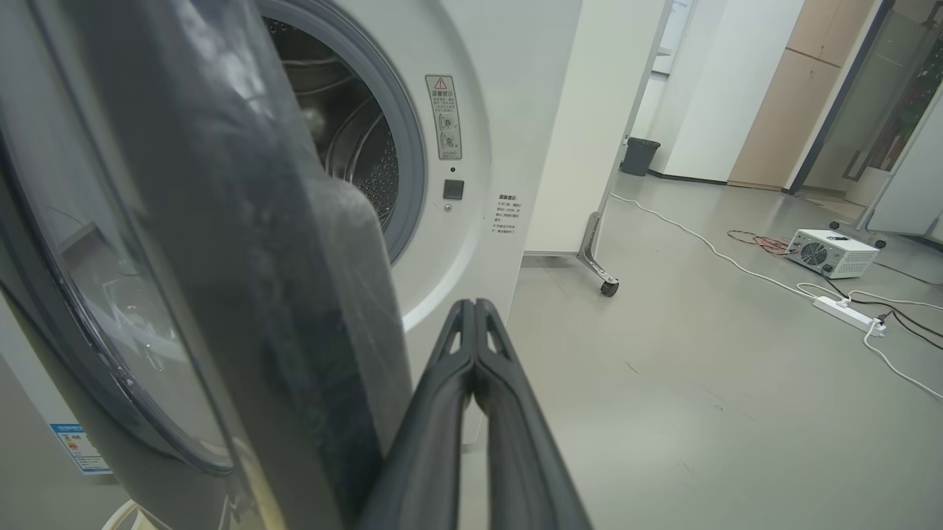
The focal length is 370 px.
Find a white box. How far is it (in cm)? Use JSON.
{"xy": [829, 253], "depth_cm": 167.1}
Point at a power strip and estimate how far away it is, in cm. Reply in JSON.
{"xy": [846, 313], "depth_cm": 129.9}
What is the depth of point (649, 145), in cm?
328.2
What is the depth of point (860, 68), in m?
3.013
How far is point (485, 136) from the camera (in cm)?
37.1
